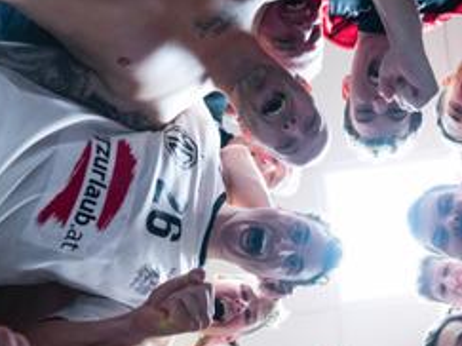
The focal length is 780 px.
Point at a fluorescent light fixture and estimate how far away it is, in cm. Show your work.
Pixel: (381, 225)
Endpoints: (352, 301), (400, 162)
Size in the image = √((400 - 352)² + (301 - 162)²) = 147 px
True size ≈ 51.8 cm
Depth = focal length × true size / size in the image = 780 × 51.8 / 147 = 274.9 cm
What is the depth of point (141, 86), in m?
1.390
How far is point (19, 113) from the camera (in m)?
1.210
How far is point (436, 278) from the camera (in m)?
2.101
